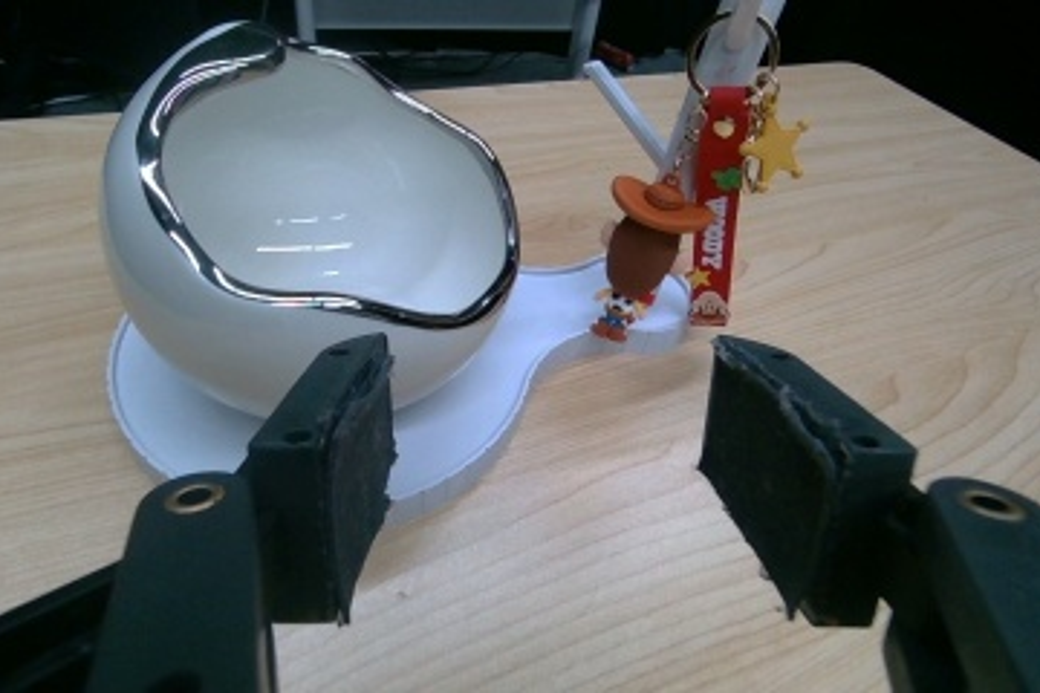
[request] Does the white egg-shaped bowl near <310, 212> stretch wider than 200 mm?
A) No
B) Yes
[reply] A)
[request] How far away does the yellow star near <769, 148> sit from the point where this was shot?
A) 222 mm
B) 395 mm
[reply] A)
